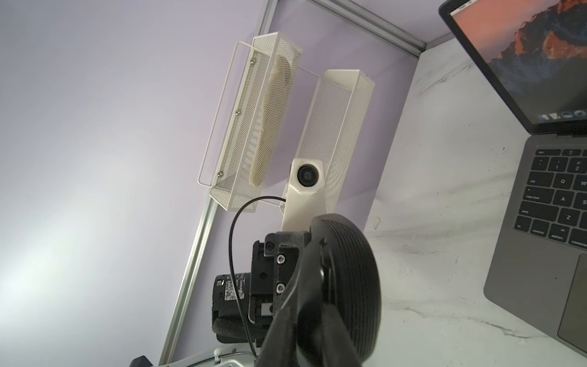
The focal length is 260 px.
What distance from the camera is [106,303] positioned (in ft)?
2.121

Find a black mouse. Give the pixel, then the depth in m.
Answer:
(356,267), 0.107 m

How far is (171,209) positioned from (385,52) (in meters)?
0.657

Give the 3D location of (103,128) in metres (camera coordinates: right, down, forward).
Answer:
(-0.413, -0.113, 0.577)

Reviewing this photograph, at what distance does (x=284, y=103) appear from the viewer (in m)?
0.518

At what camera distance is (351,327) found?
100 millimetres

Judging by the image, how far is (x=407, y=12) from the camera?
0.565 m

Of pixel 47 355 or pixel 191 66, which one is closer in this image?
pixel 191 66

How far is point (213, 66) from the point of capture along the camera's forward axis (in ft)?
1.938

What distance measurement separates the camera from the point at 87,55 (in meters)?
0.548

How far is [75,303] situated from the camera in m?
0.635

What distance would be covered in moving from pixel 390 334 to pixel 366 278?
486 mm

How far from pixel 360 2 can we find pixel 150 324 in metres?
0.897

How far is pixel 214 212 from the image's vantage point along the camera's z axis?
2.093ft

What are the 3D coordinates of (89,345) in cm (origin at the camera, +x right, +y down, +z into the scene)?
(-49.0, 36.2, 65.8)

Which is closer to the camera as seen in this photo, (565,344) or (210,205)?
(565,344)

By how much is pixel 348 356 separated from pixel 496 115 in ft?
1.533

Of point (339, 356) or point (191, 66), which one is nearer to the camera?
point (339, 356)
